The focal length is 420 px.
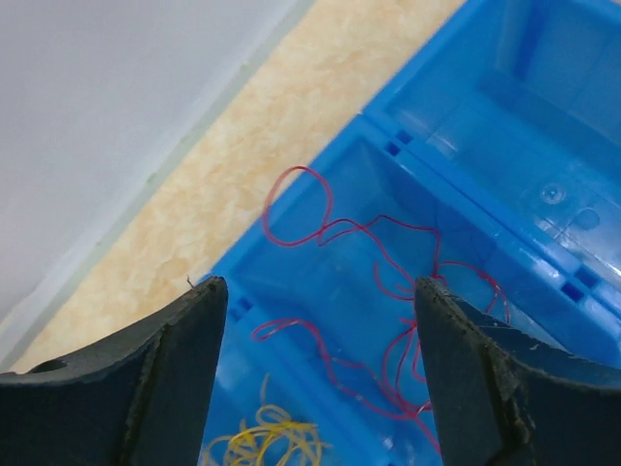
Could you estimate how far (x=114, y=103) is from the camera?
15.98 inches

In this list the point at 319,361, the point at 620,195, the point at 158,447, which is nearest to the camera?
the point at 158,447

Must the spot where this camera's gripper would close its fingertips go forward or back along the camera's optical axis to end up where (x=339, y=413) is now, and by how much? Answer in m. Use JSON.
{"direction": "forward", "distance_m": 0.098}

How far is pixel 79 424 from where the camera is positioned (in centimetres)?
6.2

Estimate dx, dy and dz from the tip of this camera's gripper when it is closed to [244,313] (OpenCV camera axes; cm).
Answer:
(-4.7, 3.4, 12.9)

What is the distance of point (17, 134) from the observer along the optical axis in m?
0.356

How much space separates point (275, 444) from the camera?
1.165 feet

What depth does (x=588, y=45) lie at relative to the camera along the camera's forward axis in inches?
10.94

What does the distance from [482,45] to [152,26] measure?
28.8 cm

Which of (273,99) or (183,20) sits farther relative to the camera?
(273,99)

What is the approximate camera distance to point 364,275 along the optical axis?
0.370 meters

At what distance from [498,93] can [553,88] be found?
0.150 feet

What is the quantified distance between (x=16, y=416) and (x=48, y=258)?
48.5cm

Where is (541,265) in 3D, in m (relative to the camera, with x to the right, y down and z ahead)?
(0.130, 0.018, 0.232)

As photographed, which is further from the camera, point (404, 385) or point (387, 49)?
point (387, 49)

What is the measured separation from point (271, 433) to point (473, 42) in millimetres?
352

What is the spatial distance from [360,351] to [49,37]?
35.4cm

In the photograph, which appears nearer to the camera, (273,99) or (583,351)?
(583,351)

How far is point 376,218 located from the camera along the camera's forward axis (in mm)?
375

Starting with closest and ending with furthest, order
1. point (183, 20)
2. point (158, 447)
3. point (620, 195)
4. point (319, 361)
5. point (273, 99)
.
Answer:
point (158, 447)
point (319, 361)
point (620, 195)
point (183, 20)
point (273, 99)

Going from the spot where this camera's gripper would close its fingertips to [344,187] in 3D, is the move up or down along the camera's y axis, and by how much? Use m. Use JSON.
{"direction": "up", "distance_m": 0.054}

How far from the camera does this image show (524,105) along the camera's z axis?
362mm

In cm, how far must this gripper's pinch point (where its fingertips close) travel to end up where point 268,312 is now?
13.9

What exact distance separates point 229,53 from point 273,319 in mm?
325

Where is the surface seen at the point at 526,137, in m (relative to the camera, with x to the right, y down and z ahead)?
(0.186, -0.082, 0.356)

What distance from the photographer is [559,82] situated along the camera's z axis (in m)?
0.326

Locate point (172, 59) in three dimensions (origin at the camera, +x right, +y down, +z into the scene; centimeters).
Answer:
(-13.8, -17.3, 41.9)
